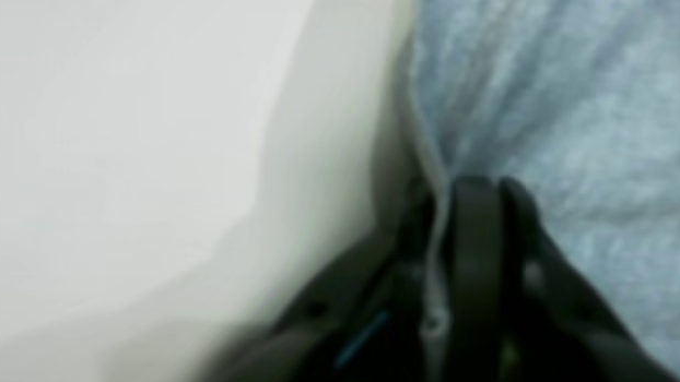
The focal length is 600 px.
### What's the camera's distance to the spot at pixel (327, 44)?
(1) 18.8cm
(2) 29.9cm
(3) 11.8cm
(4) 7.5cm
(3) 11.8cm

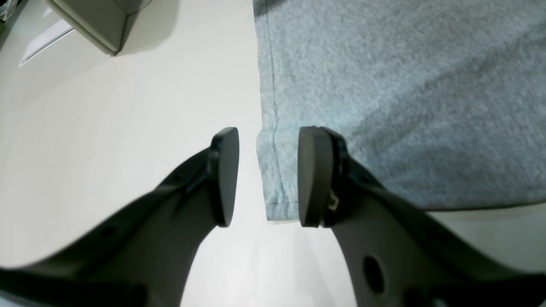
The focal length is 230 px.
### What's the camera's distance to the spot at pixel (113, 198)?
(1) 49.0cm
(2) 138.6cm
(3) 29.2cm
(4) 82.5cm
(3) 29.2cm

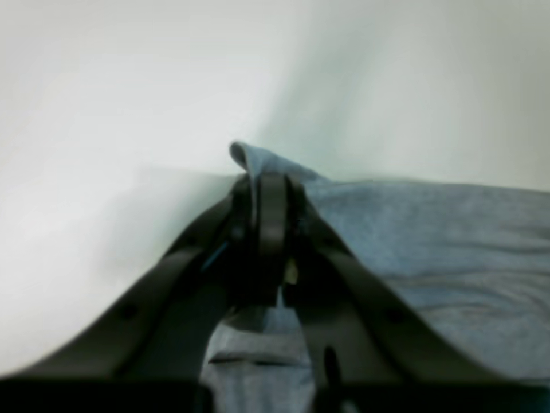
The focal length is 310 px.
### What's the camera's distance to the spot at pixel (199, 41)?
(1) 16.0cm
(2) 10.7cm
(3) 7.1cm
(1) 16.0cm

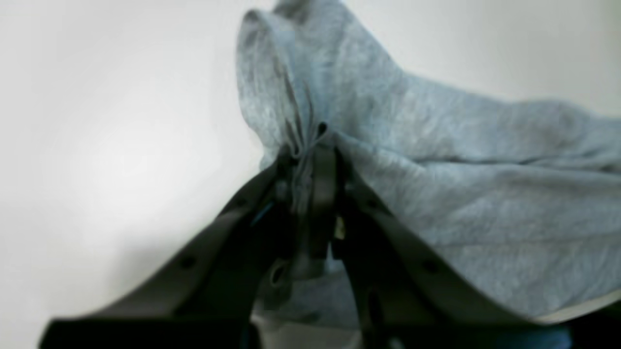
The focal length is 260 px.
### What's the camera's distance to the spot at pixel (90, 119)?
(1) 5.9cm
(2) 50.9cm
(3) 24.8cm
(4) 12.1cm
(4) 12.1cm

